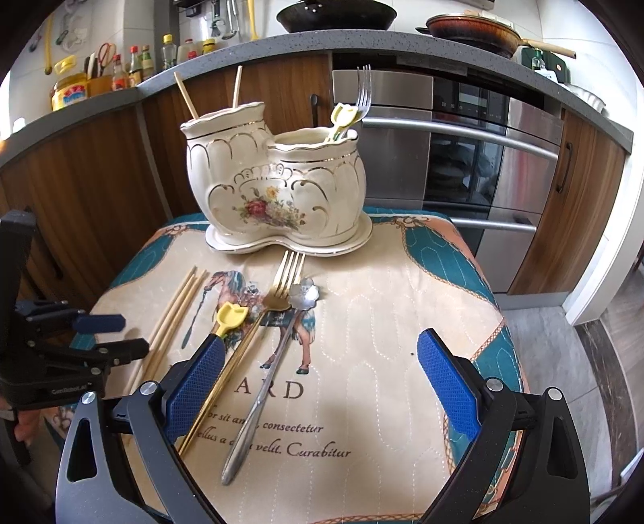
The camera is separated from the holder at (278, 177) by eight inches.
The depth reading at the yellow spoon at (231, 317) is eight inches.
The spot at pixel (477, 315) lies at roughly seven inches from the camera.
